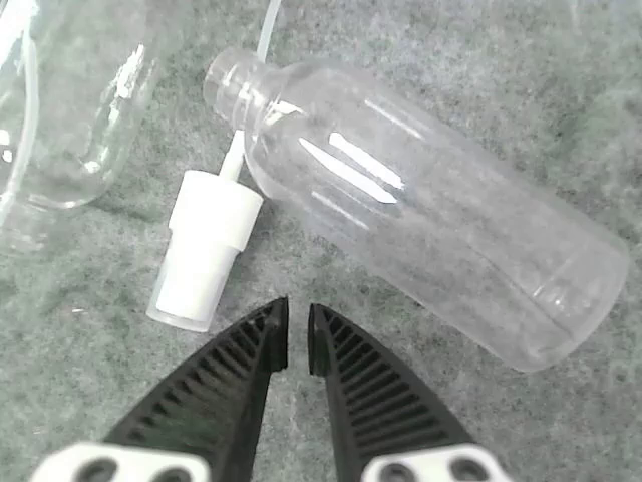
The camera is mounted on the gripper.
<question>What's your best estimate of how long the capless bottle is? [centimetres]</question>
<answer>14.7 cm</answer>
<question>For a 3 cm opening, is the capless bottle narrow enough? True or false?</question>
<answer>false</answer>
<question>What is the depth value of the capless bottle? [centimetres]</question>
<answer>14.2 cm</answer>
